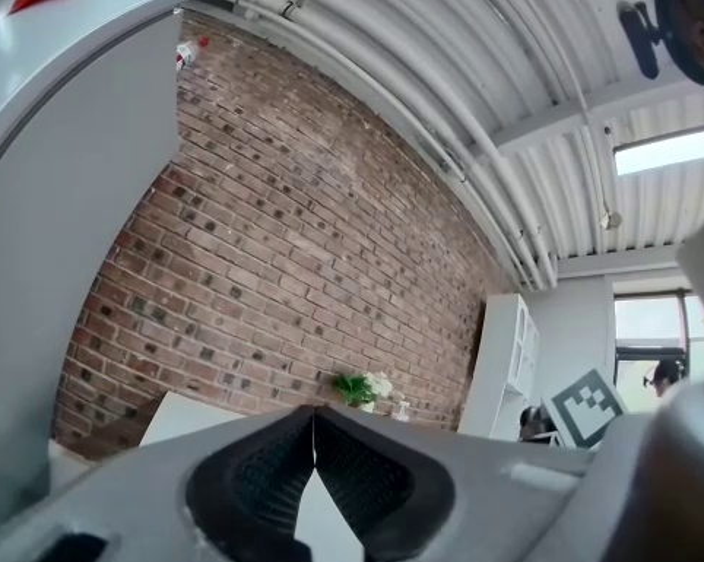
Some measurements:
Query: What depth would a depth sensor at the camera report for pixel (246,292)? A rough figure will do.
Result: 744 mm
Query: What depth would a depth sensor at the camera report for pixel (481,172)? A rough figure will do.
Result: 1497 mm
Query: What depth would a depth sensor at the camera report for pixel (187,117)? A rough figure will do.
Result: 659 mm
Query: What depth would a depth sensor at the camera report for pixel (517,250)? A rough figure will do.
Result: 2188 mm
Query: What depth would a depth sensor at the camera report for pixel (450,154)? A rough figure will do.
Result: 1502 mm
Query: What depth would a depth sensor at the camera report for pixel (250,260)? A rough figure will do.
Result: 768 mm
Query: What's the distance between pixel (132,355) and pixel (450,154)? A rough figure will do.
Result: 2125 mm
